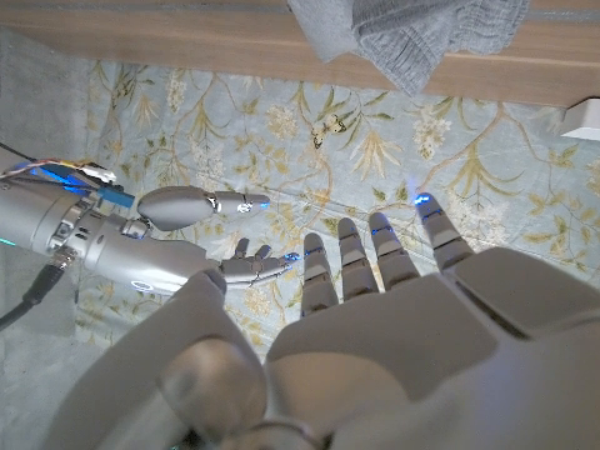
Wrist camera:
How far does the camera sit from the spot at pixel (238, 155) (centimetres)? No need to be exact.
75
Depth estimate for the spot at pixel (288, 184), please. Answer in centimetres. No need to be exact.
70
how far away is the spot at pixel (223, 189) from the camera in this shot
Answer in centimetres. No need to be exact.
78
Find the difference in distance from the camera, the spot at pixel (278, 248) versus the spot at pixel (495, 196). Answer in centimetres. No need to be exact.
20
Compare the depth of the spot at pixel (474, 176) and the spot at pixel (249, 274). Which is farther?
spot at pixel (474, 176)
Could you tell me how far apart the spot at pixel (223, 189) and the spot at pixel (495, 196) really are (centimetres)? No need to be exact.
65
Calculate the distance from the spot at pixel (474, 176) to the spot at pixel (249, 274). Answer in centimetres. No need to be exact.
49
